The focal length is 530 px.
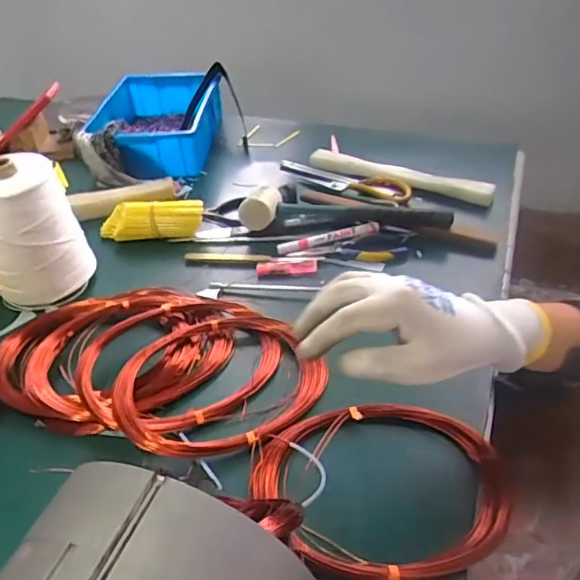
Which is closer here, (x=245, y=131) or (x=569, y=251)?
(x=245, y=131)

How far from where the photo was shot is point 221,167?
3.107 feet

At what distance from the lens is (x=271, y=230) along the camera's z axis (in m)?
0.78

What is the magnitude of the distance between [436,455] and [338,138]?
2.314ft

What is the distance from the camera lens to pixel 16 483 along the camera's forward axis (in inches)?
18.52

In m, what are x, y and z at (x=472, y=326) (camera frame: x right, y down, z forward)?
(0.126, 0.025, 0.367)

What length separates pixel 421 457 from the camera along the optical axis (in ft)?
1.58

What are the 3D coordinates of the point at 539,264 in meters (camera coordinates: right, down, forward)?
(0.683, -0.069, 1.459)

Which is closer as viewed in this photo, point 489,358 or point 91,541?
point 91,541

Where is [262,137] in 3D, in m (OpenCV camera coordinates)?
(-0.058, -0.319, 1.114)

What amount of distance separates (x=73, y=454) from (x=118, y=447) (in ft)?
0.13

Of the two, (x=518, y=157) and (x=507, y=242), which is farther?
(x=518, y=157)

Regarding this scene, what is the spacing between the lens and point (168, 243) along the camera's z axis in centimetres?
76.8

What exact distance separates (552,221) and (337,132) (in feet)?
2.29

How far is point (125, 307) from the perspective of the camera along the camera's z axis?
63.0 cm

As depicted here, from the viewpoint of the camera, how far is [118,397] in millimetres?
513

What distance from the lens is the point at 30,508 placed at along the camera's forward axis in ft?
1.49

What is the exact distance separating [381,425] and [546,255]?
1140mm

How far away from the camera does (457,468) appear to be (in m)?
0.47

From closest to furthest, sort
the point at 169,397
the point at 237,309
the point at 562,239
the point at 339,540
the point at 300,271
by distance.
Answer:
the point at 339,540 < the point at 169,397 < the point at 237,309 < the point at 300,271 < the point at 562,239

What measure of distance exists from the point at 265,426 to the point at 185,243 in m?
0.36

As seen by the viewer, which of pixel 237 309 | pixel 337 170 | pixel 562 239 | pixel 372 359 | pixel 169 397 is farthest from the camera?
pixel 562 239

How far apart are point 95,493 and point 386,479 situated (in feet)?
0.94
